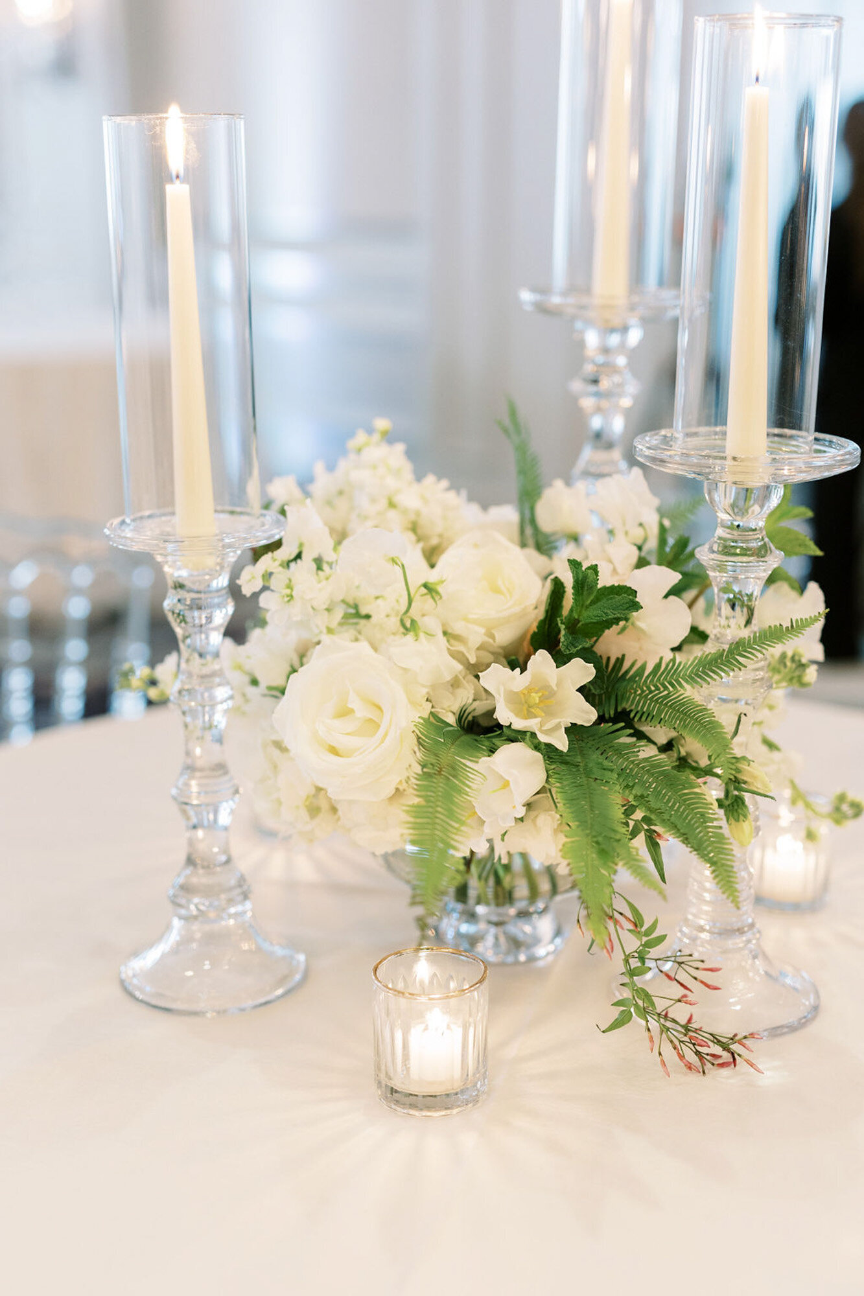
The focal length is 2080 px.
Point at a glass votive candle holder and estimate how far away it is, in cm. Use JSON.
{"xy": [430, 1030], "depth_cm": 96.0}
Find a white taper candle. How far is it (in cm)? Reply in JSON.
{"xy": [750, 281], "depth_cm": 99.2}
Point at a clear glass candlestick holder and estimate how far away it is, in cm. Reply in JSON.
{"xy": [190, 510], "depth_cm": 103.9}
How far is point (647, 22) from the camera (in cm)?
136.5
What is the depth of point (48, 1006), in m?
1.071
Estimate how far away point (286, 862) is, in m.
1.260
